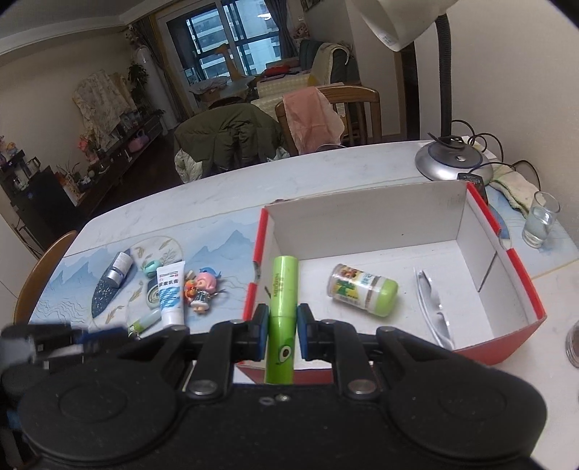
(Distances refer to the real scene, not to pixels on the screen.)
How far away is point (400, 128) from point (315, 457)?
240.1 centimetres

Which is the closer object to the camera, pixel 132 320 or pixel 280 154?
pixel 132 320

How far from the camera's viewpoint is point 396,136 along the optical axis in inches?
79.88

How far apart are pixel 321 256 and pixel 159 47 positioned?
503.5 cm

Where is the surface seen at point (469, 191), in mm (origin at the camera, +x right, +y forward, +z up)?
(239, 284, 73)

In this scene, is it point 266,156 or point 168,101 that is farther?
point 168,101

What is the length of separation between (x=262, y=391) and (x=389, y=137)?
2393mm

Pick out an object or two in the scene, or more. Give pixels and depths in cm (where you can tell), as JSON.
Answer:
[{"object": "marble-look table", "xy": [253, 188], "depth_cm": 59.2}, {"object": "red cardboard box", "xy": [521, 285]}]

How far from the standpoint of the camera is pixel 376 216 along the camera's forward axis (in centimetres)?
34.1

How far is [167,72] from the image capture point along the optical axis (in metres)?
3.692

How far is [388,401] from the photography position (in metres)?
0.050

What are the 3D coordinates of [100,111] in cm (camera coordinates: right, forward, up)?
(-249.1, 268.7, 183.8)

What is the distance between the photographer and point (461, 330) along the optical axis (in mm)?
263

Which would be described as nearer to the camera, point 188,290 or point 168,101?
point 188,290

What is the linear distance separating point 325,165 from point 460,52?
0.586 m

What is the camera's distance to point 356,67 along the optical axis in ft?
5.342

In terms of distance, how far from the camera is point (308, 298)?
0.356 m

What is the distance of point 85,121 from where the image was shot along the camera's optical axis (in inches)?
96.21
